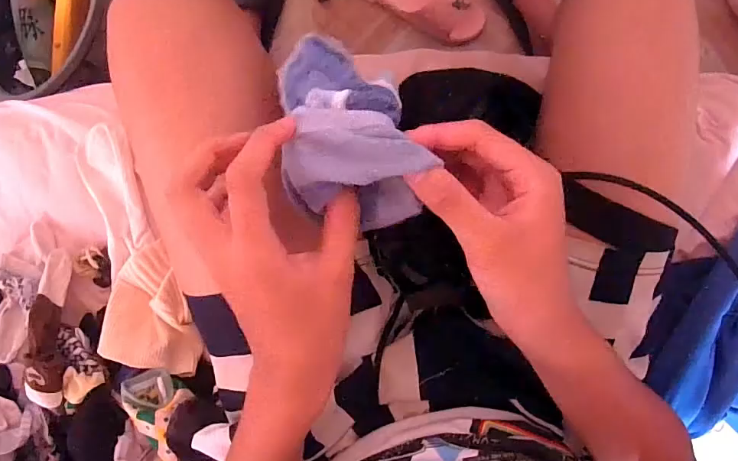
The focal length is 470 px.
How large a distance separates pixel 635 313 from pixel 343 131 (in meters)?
0.280

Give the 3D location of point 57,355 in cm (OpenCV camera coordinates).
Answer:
(-34.6, 12.9, 42.7)

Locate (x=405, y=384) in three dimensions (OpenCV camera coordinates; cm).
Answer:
(2.9, 11.6, 34.6)

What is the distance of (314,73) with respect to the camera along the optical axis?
10.09 inches

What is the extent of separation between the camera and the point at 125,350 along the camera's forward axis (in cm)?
44.9

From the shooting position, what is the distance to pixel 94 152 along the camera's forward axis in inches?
18.28

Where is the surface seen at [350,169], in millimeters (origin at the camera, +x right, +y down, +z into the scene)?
(-9, -30, 234)

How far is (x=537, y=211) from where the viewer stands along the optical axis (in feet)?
0.764

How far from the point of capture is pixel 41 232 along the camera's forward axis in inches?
18.67

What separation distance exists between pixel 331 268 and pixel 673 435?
294 millimetres

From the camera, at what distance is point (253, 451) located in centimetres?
28.2

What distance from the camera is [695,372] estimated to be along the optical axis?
0.403 m

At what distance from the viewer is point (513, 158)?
9.19 inches

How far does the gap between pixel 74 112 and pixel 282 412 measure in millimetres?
460

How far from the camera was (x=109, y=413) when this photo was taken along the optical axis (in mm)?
456
